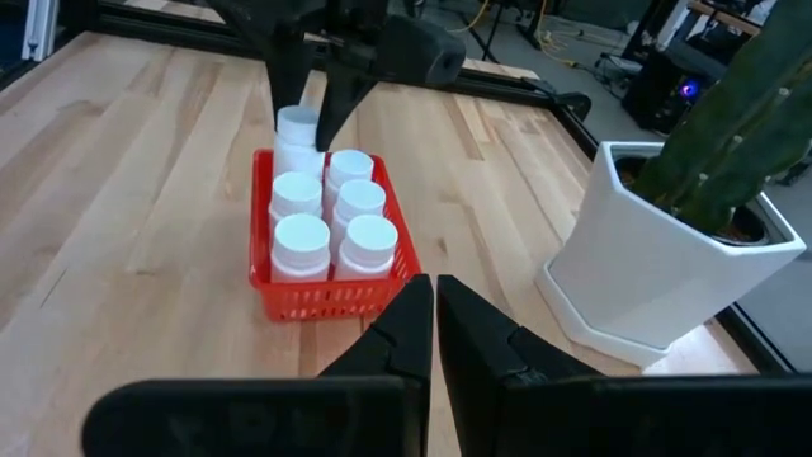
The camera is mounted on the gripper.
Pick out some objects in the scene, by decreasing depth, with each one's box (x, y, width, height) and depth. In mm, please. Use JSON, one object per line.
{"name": "white plant pot", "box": [537, 142, 269, 225], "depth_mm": 296}
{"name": "red plastic basket", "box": [249, 150, 171, 171], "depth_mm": 279}
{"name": "green cactus", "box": [632, 0, 180, 235], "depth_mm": 243}

